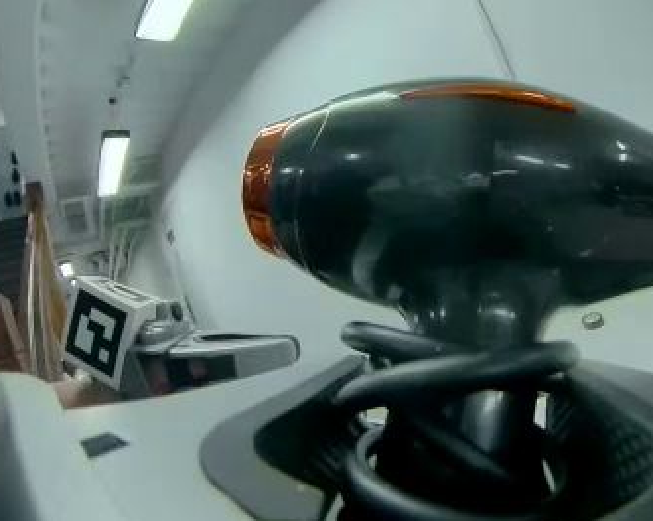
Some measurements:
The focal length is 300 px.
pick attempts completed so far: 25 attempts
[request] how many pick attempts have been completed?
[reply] 25 attempts have been completed so far.
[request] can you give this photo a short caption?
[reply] dark hair dryer with its cord wrapped around the handle
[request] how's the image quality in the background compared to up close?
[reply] the background looks a bit soft and grainy, while the closer stuff is somewhat clearer.
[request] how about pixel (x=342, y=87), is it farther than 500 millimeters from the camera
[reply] Yes.
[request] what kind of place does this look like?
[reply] it looks like an indoor room with white walls and bright ceiling lights.
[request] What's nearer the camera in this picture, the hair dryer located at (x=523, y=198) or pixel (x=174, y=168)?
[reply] The hair dryer located at (x=523, y=198).
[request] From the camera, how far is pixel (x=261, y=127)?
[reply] Approx. 1555 millimeters.
